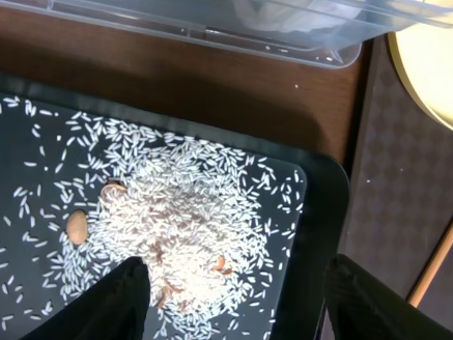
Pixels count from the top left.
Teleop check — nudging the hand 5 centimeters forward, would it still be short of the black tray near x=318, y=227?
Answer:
Yes.
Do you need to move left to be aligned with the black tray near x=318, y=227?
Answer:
No.
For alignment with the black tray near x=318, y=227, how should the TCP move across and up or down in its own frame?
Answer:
Right: 6.0 centimeters, then down: 7.7 centimeters.
